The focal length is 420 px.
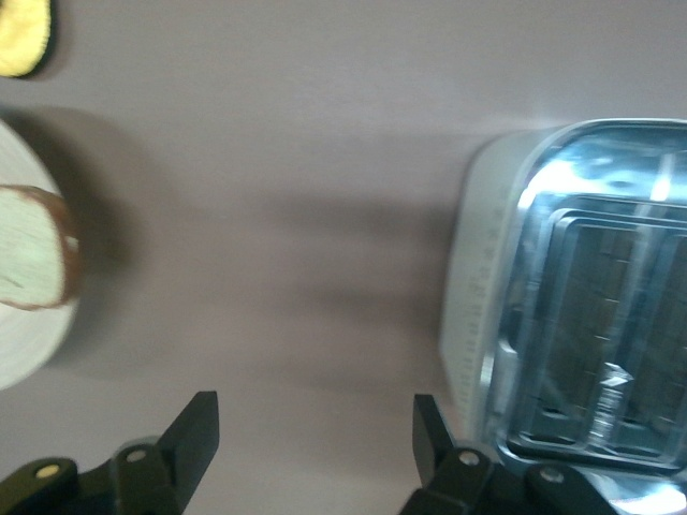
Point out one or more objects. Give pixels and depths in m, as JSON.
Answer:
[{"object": "bread", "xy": [32, 246], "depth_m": 0.416}, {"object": "toaster", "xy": [580, 291], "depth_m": 0.235}]

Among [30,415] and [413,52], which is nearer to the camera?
[413,52]

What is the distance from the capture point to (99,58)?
0.405 metres

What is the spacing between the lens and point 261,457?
0.497 metres

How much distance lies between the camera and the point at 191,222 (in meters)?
0.436

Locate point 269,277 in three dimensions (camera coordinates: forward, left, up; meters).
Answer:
(0.442, 0.081, -0.019)

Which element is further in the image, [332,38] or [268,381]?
[268,381]

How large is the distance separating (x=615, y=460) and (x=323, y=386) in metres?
0.286

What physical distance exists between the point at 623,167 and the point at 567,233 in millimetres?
42

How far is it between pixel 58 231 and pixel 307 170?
251 mm

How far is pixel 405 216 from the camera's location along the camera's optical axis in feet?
1.353

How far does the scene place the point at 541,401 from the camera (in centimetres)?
25.4

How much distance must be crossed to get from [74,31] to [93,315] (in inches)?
11.74

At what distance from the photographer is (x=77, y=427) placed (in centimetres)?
51.4

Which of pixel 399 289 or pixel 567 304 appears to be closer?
pixel 567 304

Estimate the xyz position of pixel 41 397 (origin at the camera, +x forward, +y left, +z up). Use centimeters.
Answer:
(51.0, 37.8, -17.2)

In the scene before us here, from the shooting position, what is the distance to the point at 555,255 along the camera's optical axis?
229 mm

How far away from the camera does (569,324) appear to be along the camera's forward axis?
0.791 feet
